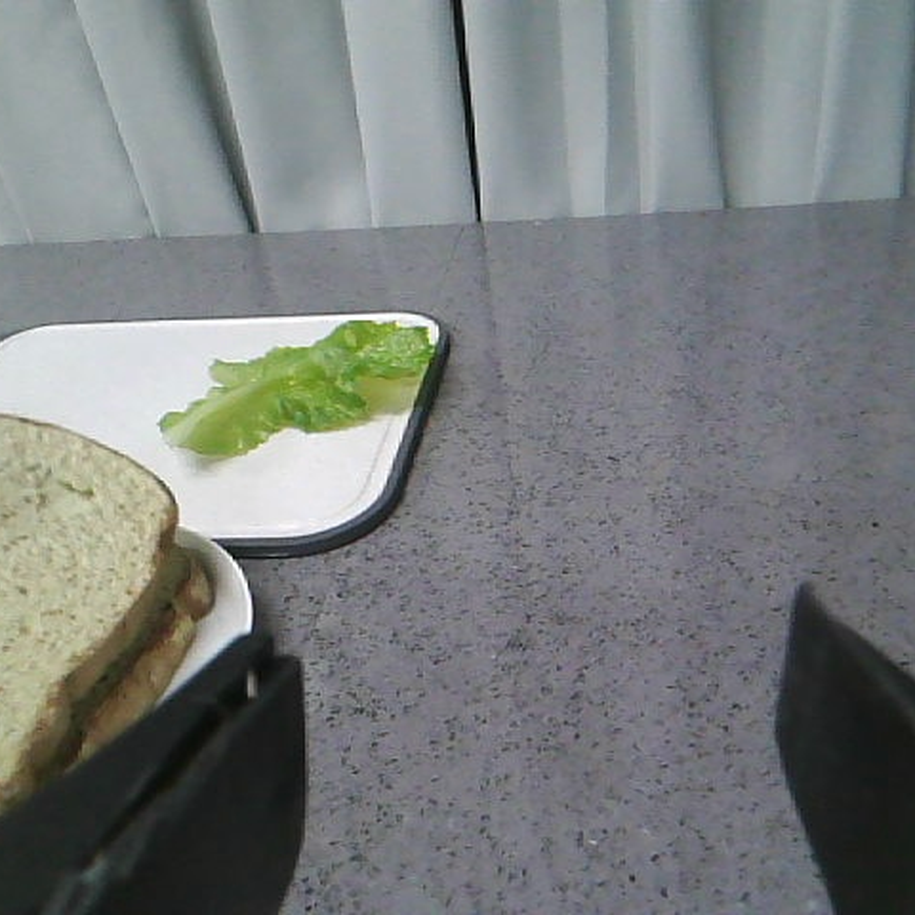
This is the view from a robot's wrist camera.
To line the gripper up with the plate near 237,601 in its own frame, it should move 0.115 meters to the left and 0.122 meters down.
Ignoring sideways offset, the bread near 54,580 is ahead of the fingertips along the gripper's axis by 0.201 meters.
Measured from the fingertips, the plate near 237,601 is 0.283 meters away.
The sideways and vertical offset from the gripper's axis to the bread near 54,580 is 0.170 meters to the left and 0.097 meters down.
